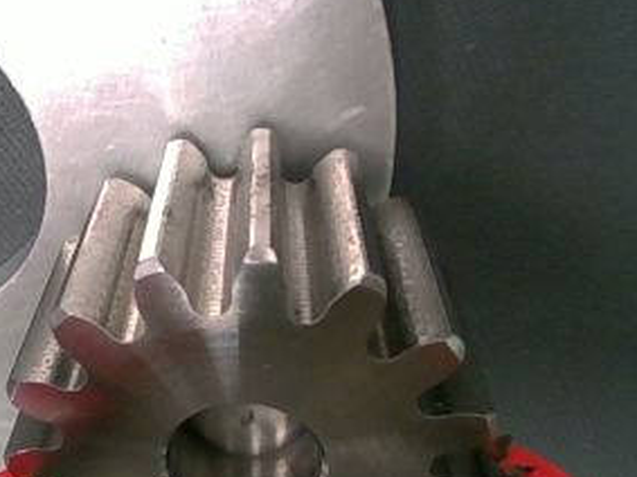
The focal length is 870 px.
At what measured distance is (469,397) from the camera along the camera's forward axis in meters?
0.085

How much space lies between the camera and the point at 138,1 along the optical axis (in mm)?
93

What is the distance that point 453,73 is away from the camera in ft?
0.354

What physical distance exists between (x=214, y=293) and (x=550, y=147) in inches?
2.18

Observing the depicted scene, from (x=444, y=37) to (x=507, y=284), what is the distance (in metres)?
0.039

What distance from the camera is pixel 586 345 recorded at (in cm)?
13.4

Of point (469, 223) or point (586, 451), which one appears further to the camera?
point (586, 451)

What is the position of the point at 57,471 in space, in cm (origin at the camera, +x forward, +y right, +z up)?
(8.3, -2.6, -2.3)

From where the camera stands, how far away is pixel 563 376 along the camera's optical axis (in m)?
0.137

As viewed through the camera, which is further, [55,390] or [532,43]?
[532,43]

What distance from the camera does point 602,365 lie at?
13.7 centimetres

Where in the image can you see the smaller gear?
(253, 403)

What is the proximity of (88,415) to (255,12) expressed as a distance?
0.154ft

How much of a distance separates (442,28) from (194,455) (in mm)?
57

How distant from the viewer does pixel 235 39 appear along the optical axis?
0.096 metres

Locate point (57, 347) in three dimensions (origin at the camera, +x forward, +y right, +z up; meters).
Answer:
(0.080, -0.025, -0.010)

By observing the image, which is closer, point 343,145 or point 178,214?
point 178,214

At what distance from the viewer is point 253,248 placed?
76mm
